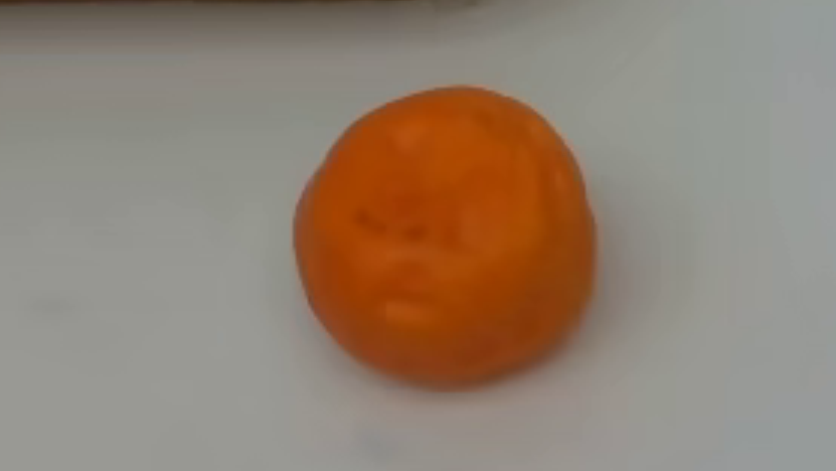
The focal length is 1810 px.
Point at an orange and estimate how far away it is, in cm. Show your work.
Pixel: (445, 233)
Opposite edges: (303, 287), (586, 193)
Apparent span = sqrt((586 - 303)**2 + (287 - 193)**2) = 298 px
Real span ~ 7.1 cm
Distance = focal length * real span / apparent span = 1810 * 7.1 / 298 = 43.1 cm
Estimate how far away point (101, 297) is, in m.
0.481
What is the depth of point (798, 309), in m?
0.458
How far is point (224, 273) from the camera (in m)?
0.483
